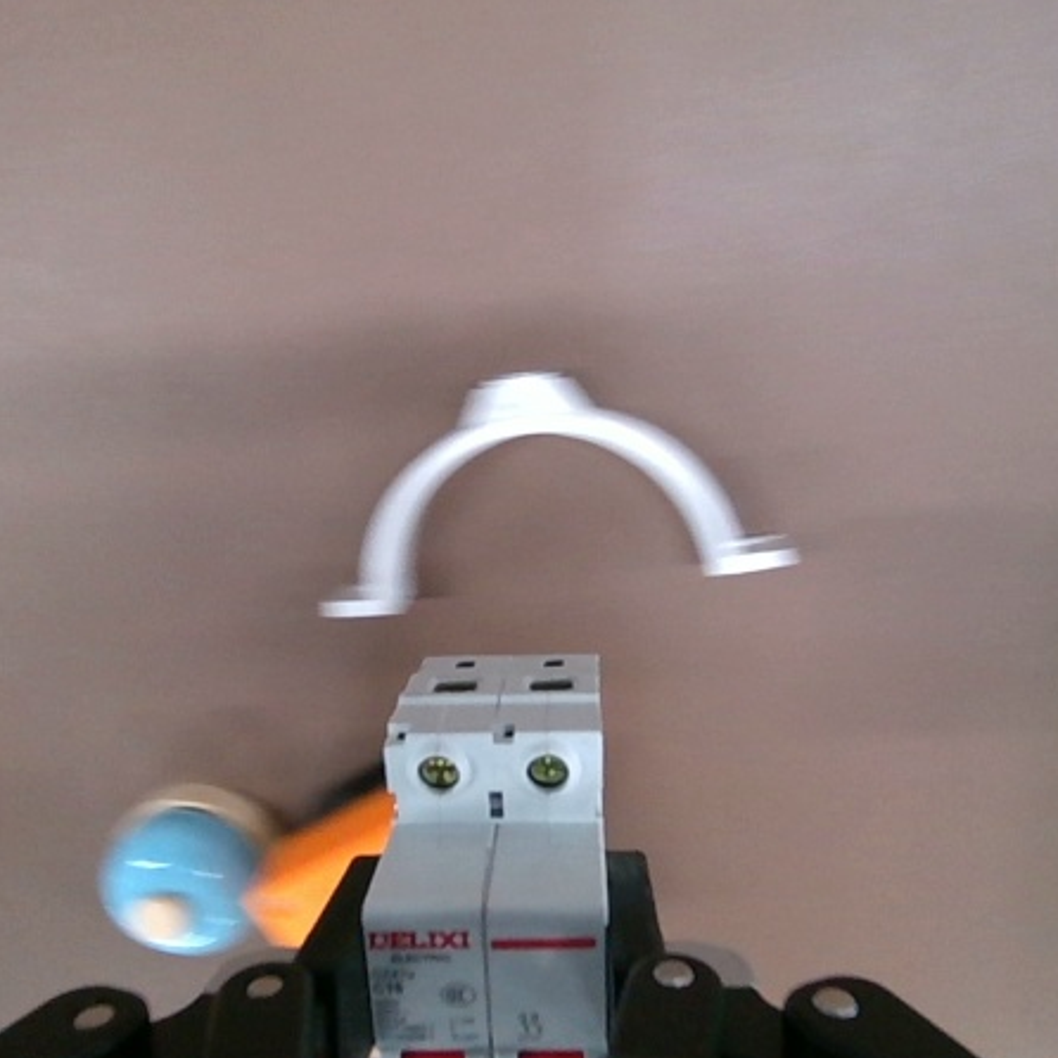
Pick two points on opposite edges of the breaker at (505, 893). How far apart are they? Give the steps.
True size ≈ 3.5 cm
Opposite edges: (368, 893), (606, 893)
Size in pixels = 606 - 368 = 238 px
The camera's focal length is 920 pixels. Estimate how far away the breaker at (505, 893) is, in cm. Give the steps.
Depth = focal length × true size / size in pixels = 920 × 3.5 / 238 = 13.5 cm
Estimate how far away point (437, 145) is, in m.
0.281
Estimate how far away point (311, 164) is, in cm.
28.6
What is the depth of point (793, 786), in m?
0.341
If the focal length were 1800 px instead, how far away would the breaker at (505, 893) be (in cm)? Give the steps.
Depth = focal length × true size / size in pixels = 1800 × 3.5 / 238 = 26.5 cm
